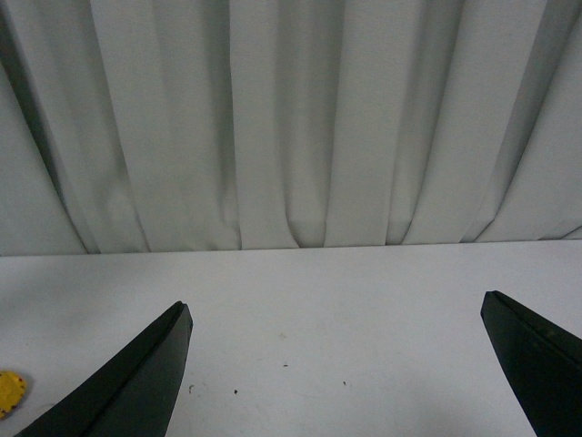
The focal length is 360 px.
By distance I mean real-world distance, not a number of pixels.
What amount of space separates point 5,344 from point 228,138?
358mm

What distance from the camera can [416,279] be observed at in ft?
1.679

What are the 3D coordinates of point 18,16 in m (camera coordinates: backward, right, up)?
(-0.373, -0.283, 0.213)

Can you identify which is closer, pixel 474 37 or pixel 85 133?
pixel 474 37

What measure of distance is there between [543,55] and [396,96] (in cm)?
17.5

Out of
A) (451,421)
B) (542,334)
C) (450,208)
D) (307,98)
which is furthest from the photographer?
(450,208)

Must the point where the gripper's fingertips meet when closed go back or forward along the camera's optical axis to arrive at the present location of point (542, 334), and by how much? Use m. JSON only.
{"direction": "back", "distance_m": 0.025}

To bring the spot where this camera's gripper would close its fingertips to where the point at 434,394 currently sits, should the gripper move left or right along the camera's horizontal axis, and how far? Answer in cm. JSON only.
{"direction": "right", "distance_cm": 13.5}

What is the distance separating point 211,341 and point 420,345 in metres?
0.241

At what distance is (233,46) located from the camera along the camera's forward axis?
38.4 cm

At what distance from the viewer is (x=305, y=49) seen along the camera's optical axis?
407mm

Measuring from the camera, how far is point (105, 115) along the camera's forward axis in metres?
0.442

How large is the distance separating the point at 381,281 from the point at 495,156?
0.724ft

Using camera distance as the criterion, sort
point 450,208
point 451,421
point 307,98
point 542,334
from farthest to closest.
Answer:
point 450,208
point 307,98
point 451,421
point 542,334

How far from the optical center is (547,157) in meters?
0.470

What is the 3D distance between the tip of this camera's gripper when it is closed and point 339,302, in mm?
388

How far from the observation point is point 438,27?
39.5 cm

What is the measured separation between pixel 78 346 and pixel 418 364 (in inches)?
15.20

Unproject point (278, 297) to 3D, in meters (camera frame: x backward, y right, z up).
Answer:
(-0.485, -0.017, -0.099)

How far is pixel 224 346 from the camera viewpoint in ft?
1.360

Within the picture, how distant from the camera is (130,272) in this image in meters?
0.530

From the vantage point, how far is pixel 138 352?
0.081m

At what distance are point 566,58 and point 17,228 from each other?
754 millimetres

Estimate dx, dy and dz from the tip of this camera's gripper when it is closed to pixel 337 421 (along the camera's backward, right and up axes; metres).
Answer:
(-0.236, 0.036, -0.163)

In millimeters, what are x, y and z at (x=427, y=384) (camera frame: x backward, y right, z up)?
(-369, 140, -166)

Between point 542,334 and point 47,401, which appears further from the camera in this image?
point 47,401

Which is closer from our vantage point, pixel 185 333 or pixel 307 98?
pixel 185 333
